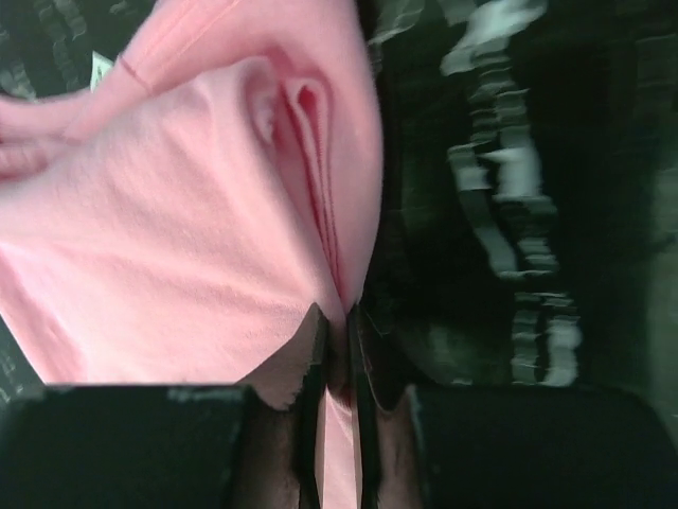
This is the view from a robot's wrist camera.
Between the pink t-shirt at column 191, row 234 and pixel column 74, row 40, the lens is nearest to the pink t-shirt at column 191, row 234.
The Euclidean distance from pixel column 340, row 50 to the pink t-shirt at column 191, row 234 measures 2.9 inches.
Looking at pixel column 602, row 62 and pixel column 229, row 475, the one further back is pixel column 602, row 62.
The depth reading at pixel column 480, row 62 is 4.4 inches.
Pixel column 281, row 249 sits 4.9 inches from the camera.
